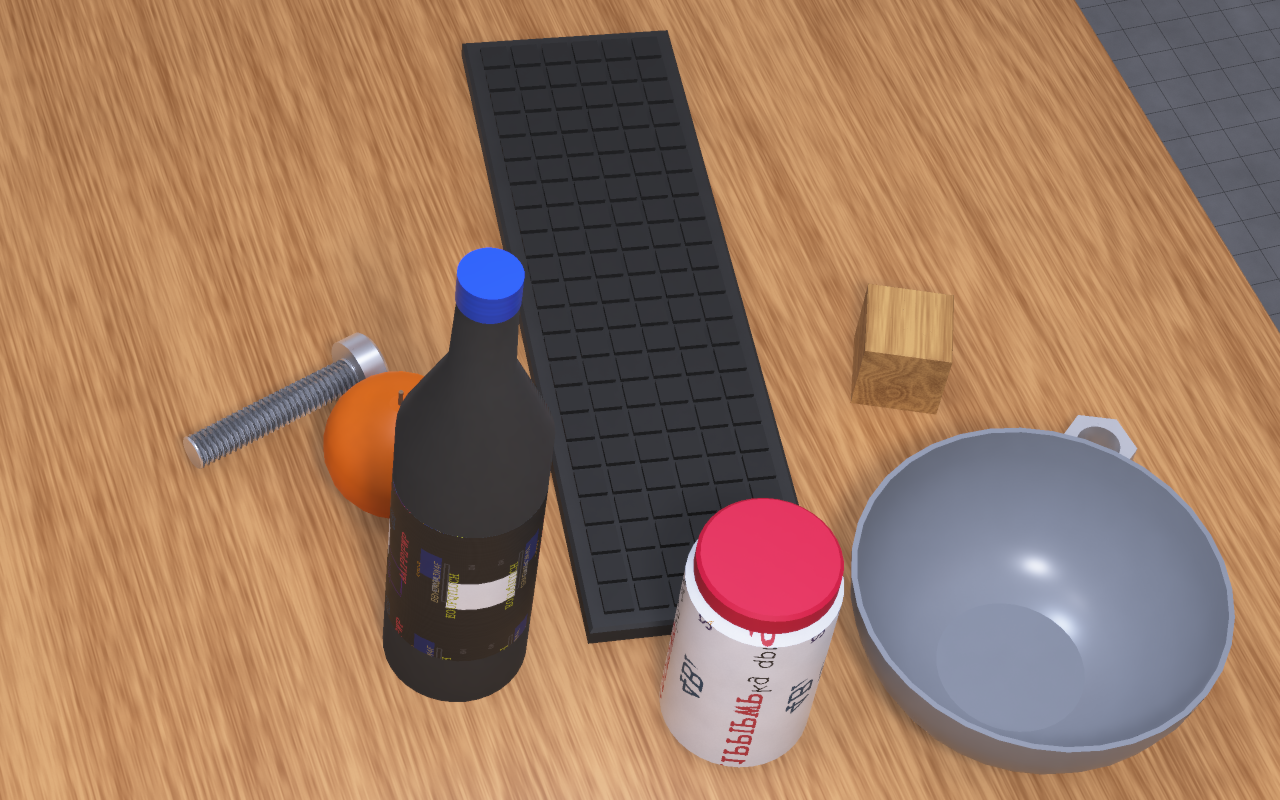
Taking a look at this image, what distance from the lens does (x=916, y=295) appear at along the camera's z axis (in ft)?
5.213

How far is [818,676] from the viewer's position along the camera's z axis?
1408mm

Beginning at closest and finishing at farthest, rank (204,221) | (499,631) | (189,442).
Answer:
(499,631) → (189,442) → (204,221)

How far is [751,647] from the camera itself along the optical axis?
1350 millimetres

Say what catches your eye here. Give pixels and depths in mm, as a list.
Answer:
- bowl (1038, 600): 1522 mm
- jar (751, 632): 1347 mm

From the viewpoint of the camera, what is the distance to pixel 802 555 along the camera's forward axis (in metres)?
1.359

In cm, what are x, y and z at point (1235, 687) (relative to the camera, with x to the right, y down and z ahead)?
(32.1, 15.5, 150.8)

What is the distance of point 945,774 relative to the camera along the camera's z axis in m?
1.456

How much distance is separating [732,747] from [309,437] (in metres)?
0.303

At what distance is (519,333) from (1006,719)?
1.176 ft

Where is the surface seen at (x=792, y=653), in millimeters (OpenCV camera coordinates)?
(74, 123, 1357)

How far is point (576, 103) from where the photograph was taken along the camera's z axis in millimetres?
1697

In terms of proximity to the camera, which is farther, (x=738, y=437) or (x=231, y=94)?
(x=231, y=94)

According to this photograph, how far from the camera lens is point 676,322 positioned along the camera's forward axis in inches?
63.10

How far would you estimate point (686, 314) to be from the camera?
1.605 m

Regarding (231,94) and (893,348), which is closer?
(893,348)

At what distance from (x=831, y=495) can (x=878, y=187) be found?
0.777 ft

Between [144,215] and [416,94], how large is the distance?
19.0 centimetres
